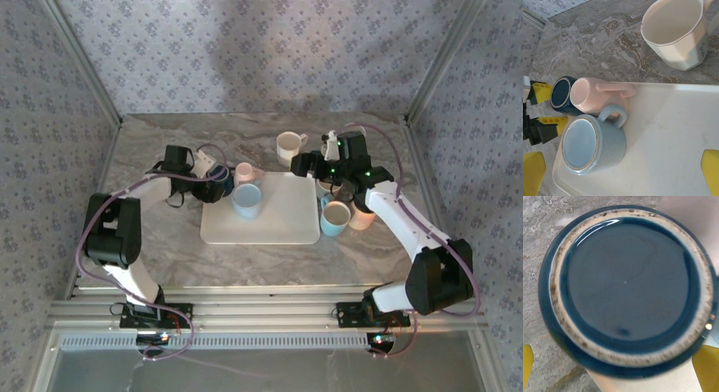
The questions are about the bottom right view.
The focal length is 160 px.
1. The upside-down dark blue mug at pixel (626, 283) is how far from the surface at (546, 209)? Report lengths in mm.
156mm
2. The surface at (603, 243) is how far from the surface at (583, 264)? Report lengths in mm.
14mm
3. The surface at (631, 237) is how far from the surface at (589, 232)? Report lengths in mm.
20mm
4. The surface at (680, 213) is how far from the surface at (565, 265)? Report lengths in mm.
73mm
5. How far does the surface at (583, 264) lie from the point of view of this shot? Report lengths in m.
0.07m
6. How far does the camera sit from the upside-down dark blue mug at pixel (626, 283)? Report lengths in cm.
7cm
